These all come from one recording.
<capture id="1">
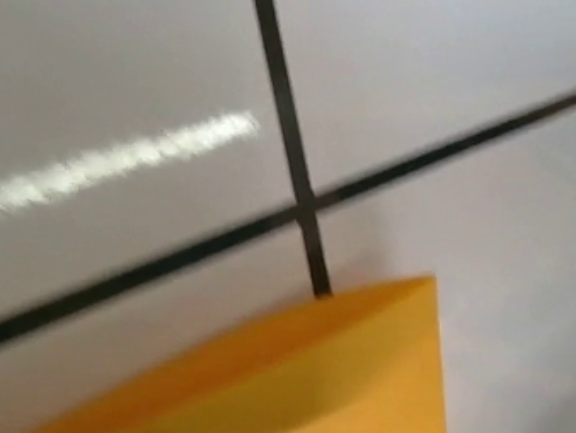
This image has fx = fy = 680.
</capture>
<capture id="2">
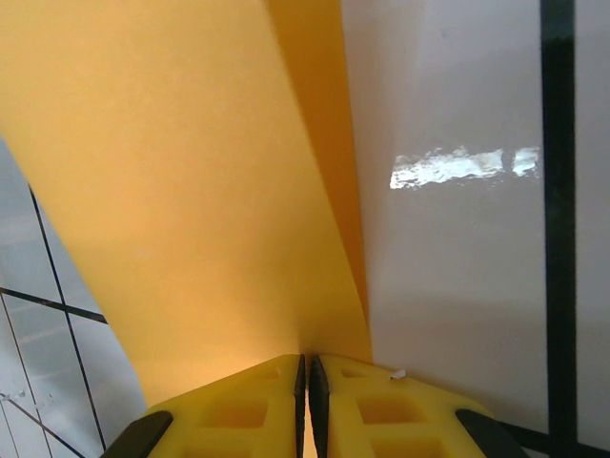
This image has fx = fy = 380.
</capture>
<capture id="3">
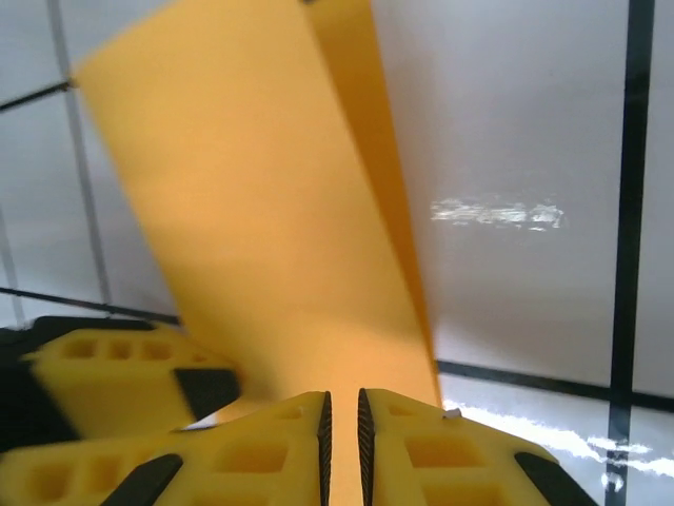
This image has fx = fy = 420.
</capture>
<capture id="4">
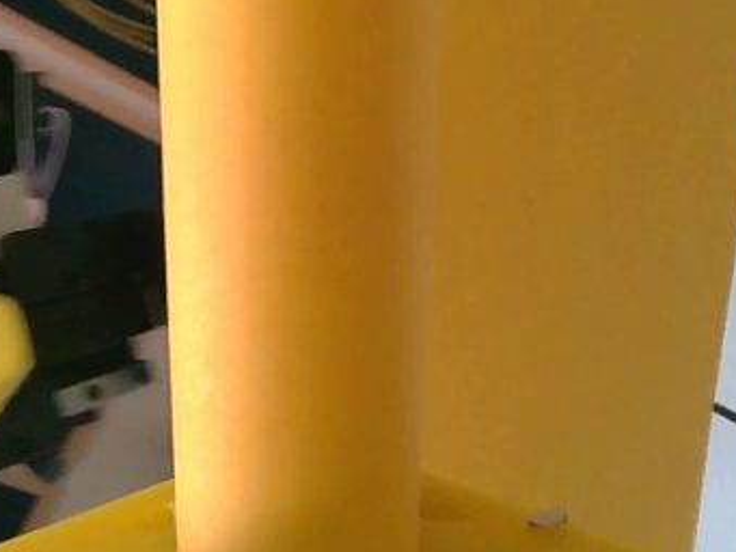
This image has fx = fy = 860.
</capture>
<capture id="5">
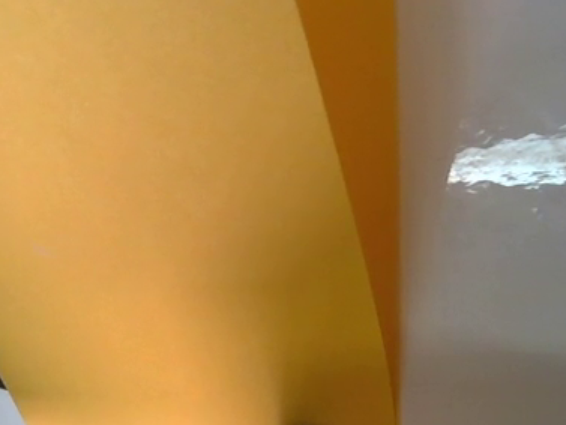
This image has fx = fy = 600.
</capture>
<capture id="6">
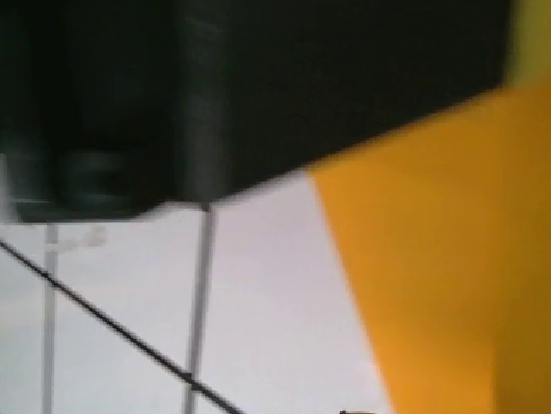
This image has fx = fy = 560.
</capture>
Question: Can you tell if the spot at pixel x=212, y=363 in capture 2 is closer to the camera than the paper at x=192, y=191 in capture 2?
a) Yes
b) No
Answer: b

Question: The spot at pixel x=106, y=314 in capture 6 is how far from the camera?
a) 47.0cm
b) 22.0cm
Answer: b

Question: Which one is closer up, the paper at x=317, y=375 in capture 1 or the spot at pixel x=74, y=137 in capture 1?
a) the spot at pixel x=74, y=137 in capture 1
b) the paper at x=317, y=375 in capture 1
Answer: a

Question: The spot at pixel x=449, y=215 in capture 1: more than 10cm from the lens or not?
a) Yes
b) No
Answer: a

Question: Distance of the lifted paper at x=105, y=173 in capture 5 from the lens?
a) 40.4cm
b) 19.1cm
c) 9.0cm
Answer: c

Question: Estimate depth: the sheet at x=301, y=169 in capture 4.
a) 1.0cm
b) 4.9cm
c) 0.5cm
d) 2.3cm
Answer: b

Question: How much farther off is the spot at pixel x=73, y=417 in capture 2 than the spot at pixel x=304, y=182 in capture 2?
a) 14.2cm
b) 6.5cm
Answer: a

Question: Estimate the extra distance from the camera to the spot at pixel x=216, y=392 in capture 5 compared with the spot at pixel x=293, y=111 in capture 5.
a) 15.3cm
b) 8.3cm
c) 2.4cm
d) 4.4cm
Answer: c

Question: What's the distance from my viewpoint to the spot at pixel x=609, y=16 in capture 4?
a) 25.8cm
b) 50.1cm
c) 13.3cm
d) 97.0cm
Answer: c

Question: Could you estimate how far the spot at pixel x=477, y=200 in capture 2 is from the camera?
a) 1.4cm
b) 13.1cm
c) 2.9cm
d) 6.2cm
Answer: d

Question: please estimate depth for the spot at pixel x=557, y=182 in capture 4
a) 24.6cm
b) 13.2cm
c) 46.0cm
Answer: b

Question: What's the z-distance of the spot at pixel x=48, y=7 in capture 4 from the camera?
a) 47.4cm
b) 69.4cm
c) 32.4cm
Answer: b

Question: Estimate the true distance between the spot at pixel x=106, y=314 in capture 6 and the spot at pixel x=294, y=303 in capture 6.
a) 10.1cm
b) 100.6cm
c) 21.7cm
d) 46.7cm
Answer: a

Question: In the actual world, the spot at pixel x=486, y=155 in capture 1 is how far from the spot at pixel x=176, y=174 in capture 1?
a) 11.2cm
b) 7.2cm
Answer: b

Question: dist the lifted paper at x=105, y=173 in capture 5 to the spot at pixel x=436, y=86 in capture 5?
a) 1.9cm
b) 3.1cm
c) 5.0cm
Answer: c

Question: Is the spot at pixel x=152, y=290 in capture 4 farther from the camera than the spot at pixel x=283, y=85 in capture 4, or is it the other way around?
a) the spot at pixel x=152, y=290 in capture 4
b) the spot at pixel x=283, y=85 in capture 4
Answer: a

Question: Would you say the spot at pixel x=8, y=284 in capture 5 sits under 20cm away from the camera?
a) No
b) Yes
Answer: b

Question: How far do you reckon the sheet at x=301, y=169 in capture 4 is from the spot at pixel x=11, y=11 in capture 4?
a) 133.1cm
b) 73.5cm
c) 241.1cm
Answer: b

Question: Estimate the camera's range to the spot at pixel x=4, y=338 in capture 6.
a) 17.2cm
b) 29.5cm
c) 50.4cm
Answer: b

